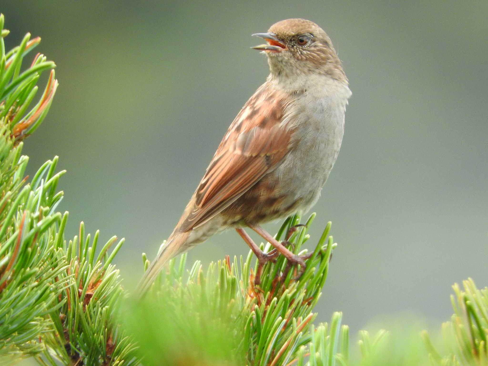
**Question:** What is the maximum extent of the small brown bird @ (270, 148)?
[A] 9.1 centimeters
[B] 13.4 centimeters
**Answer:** [B] 13.4 centimeters

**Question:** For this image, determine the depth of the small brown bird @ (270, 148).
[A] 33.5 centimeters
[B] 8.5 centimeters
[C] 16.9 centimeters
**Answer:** [A] 33.5 centimeters

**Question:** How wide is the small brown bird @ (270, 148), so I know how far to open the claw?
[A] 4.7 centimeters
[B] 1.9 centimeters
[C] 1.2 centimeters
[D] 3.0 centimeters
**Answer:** [A] 4.7 centimeters

